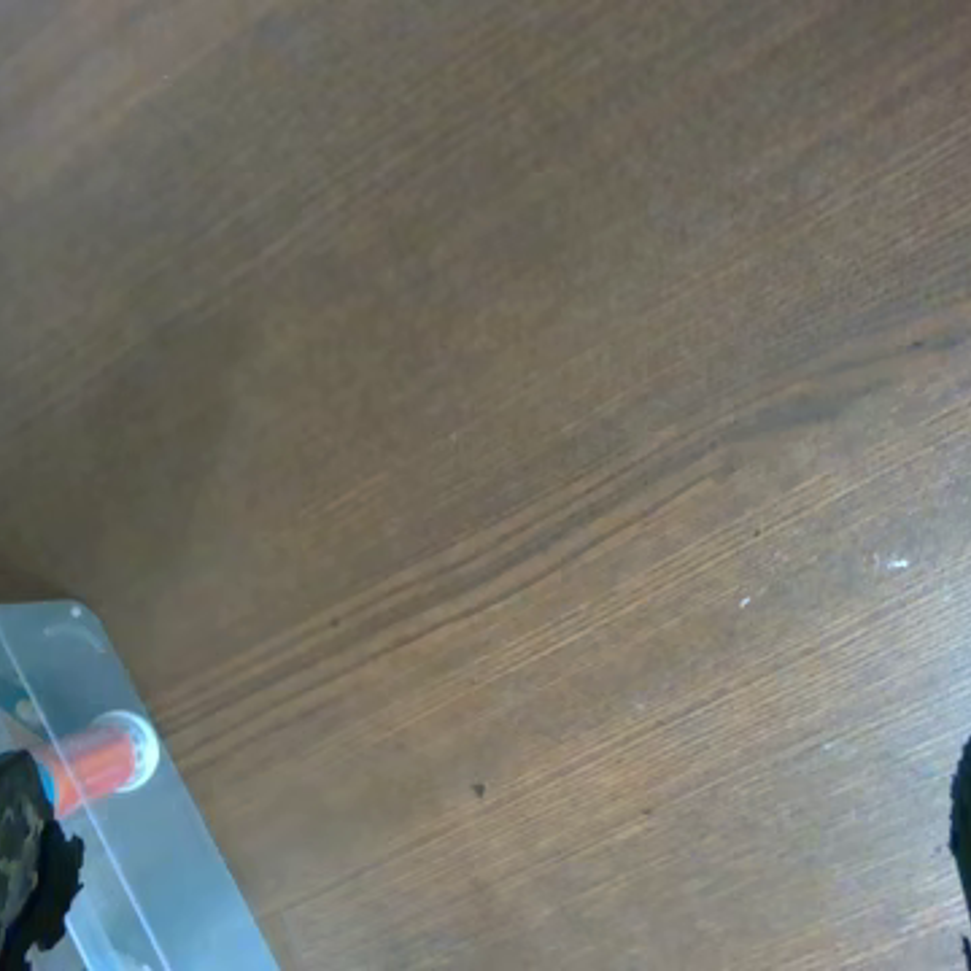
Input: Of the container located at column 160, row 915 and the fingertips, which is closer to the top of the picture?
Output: the fingertips
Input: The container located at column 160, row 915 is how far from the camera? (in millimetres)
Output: 327 mm
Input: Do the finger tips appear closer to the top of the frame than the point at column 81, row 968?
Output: yes
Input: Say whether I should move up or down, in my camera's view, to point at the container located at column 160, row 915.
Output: down
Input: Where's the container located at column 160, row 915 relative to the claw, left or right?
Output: left
